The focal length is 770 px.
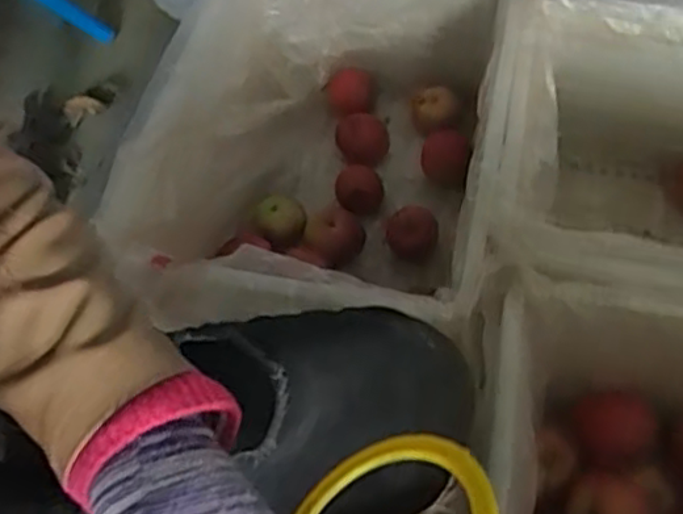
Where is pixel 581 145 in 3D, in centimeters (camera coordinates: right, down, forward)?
(30.6, -14.2, 95.1)

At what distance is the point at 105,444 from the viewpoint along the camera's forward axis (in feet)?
1.057

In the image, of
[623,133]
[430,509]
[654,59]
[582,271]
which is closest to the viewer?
[430,509]

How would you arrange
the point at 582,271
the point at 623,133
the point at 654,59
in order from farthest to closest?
the point at 623,133 > the point at 654,59 > the point at 582,271

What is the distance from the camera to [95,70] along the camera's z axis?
1210 mm

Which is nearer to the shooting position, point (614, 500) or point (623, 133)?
point (614, 500)

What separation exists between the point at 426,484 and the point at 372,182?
0.584 meters

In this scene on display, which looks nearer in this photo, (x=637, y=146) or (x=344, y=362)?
(x=344, y=362)

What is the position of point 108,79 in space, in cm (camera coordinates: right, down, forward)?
(-35.6, -27.4, 119.9)

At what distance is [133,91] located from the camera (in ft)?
3.849

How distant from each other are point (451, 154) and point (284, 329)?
544 mm

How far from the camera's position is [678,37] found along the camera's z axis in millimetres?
753

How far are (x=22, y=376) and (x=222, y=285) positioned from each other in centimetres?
32.7

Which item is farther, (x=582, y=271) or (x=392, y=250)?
(x=392, y=250)

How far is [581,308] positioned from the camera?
629 mm

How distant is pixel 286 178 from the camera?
39.22 inches

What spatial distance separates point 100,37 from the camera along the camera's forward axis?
1.205 meters

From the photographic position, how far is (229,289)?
0.676 m

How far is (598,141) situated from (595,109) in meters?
0.050

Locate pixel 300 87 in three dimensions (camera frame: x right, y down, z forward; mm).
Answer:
(-52, -220, 990)

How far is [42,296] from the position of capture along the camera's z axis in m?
0.361

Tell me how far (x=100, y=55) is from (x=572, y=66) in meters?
0.735

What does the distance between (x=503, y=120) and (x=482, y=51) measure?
234mm
